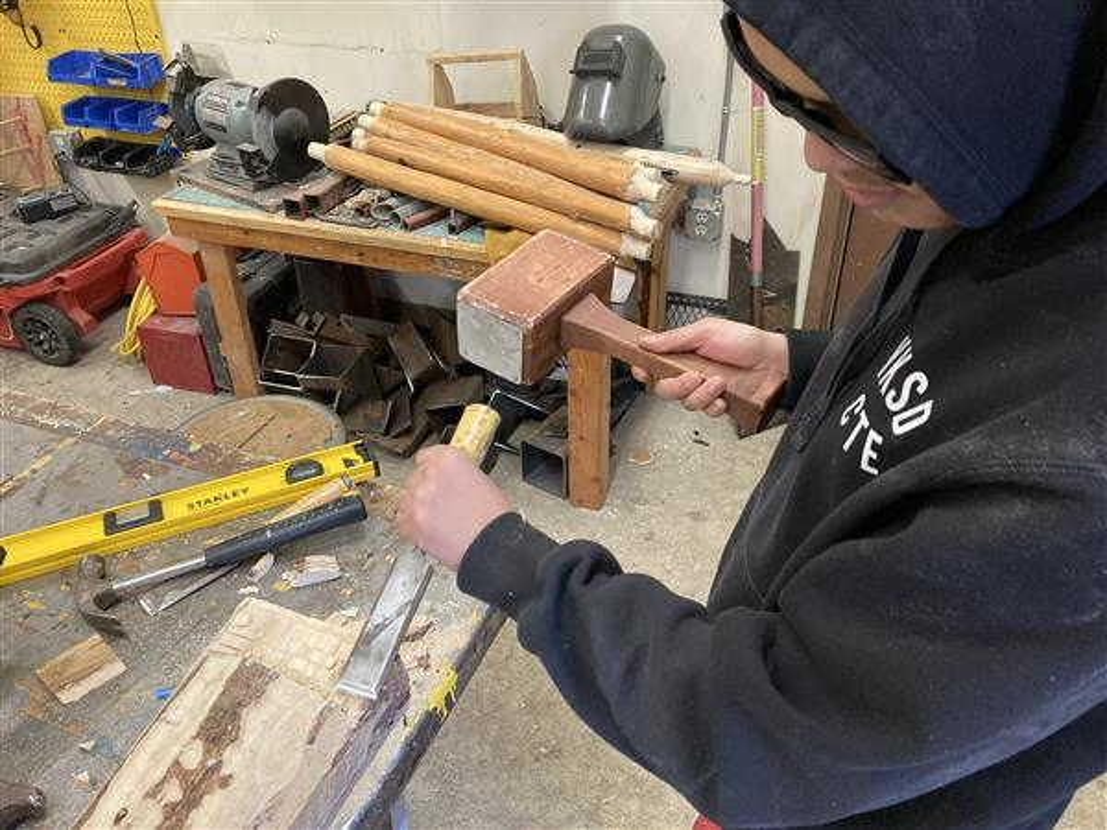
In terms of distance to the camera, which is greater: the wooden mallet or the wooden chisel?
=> wooden mallet
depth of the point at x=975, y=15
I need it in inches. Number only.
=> 28.6
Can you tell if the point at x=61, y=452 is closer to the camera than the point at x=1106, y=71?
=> No.
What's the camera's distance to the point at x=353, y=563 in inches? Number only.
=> 47.4
